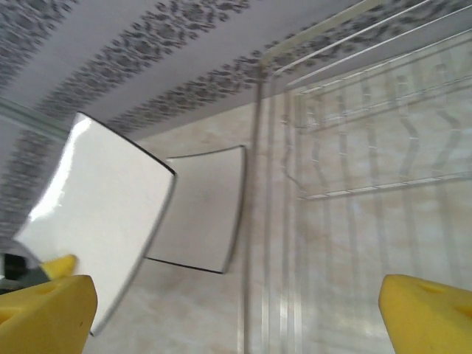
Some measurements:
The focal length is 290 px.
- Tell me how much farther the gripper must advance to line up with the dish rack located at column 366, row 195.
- 24.9 cm
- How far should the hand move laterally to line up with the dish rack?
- right: 16.4 cm
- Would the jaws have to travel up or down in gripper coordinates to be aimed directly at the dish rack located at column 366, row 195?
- down
